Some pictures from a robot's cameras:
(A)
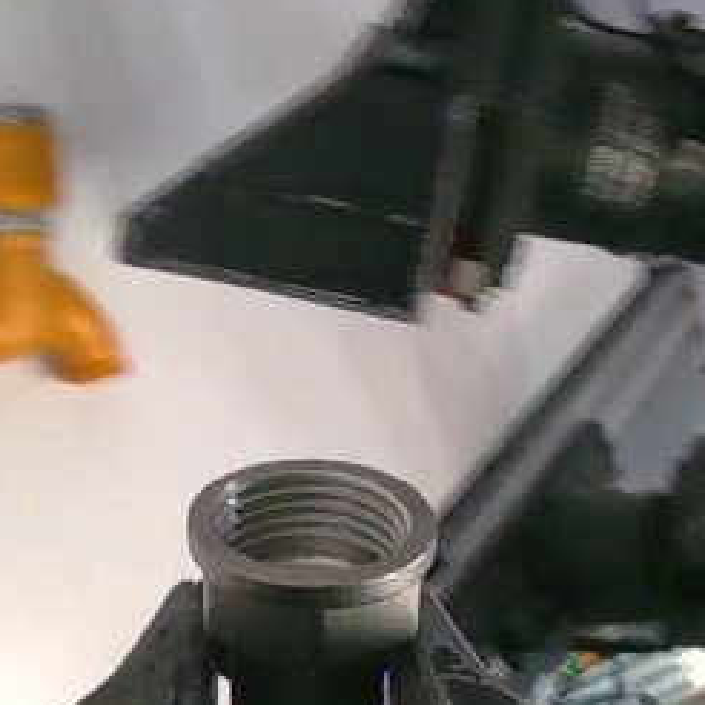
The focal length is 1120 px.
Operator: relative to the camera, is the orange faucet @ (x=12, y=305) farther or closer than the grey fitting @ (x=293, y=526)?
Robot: farther
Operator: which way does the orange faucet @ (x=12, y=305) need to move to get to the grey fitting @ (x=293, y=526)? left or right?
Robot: right
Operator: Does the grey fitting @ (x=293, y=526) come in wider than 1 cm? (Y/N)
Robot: Y
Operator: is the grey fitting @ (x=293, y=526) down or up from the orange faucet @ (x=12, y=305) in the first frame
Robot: down
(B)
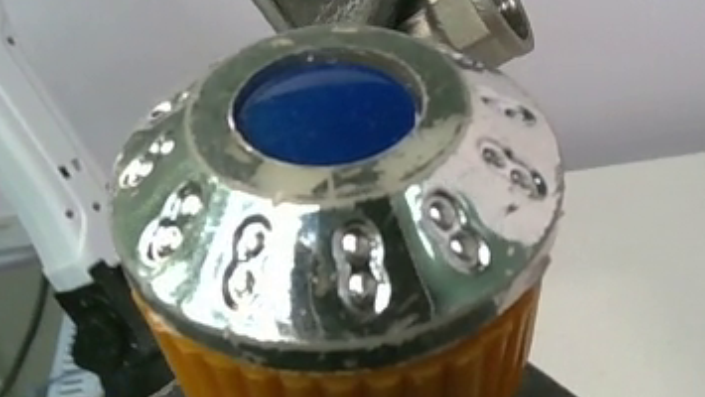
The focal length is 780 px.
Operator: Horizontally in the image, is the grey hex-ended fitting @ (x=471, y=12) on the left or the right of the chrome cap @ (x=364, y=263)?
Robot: right
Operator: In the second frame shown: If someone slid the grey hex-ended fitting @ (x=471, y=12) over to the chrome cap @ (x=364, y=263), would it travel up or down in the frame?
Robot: down
